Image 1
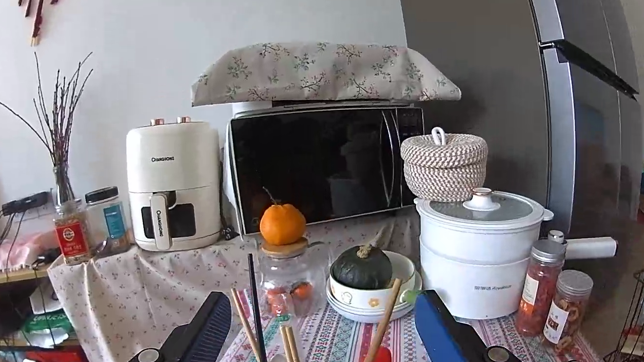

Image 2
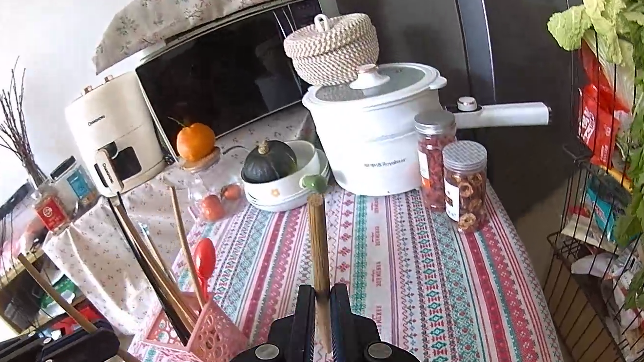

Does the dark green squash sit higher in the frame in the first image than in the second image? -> no
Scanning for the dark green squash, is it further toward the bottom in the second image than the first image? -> no
